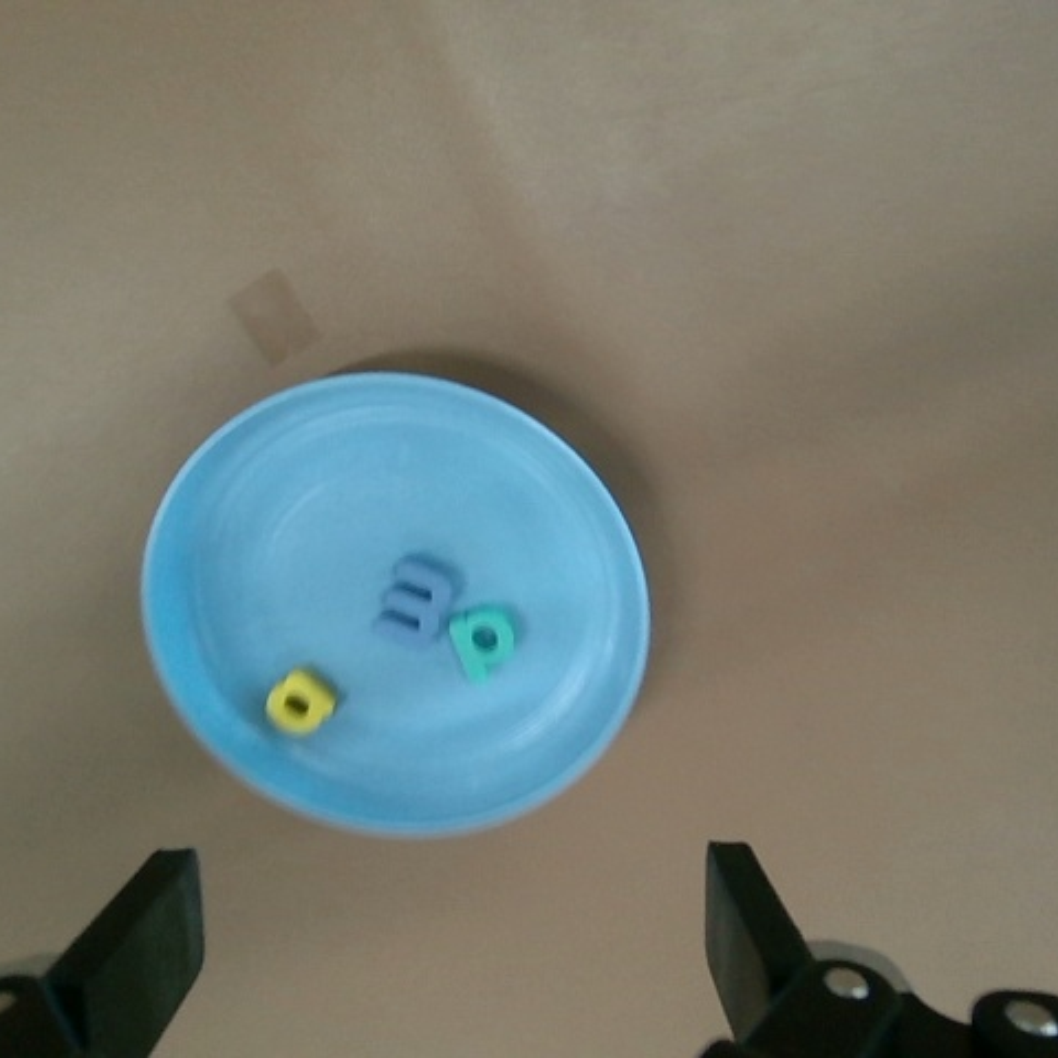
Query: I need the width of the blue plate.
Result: 198 mm.
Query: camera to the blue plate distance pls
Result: 332 mm.
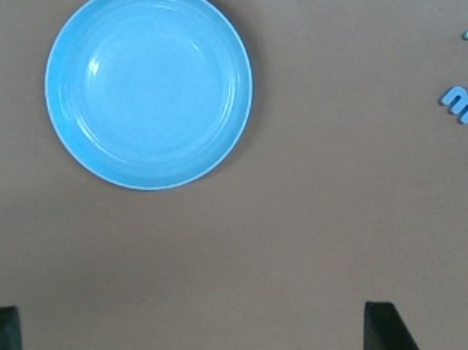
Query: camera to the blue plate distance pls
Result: 571 mm.
